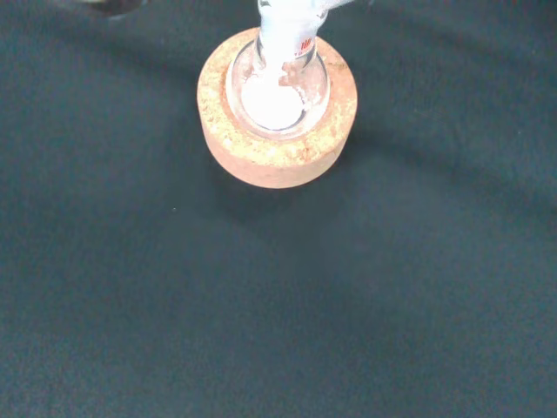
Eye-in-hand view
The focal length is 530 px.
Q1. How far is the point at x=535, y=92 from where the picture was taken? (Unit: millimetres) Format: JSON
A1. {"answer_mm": 305}

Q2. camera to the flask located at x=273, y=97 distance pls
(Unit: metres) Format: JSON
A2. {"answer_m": 0.244}

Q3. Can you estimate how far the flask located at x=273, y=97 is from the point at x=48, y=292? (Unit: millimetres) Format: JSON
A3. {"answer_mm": 139}

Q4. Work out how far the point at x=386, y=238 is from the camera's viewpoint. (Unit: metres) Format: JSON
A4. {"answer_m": 0.272}

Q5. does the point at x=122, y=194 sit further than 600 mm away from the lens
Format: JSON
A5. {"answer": false}

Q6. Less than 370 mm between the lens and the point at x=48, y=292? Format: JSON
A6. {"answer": true}

